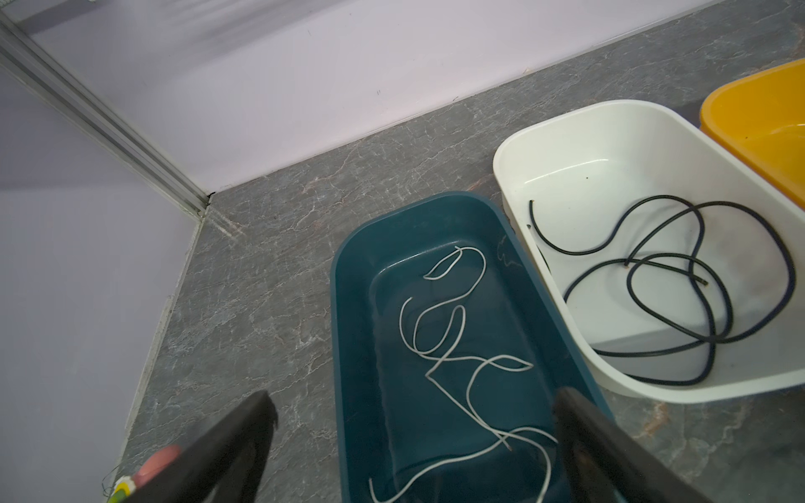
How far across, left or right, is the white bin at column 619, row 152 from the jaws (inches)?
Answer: Laterally, the white bin at column 619, row 152 lies away from the gripper tips by 9.1 inches right.
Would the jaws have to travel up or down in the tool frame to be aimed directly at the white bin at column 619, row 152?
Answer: In the gripper's frame, pointing straight at the white bin at column 619, row 152 requires the gripper to move up.
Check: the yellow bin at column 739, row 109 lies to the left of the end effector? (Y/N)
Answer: N.
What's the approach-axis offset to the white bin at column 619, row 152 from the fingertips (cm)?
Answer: The approach-axis offset between the TCP and the white bin at column 619, row 152 is 25.1 centimeters.
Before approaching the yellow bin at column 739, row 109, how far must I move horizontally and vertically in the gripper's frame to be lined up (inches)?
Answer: The alignment correction needed for the yellow bin at column 739, row 109 in the tool frame is 12.4 inches right and 3.1 inches up.
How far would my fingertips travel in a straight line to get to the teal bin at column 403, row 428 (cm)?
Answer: Measured at the fingertips, my distance to the teal bin at column 403, row 428 is 16.9 centimeters.
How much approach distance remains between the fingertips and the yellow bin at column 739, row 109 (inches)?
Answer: The remaining forward travel before the fingers are even with the yellow bin at column 739, row 109 is 8.9 inches.
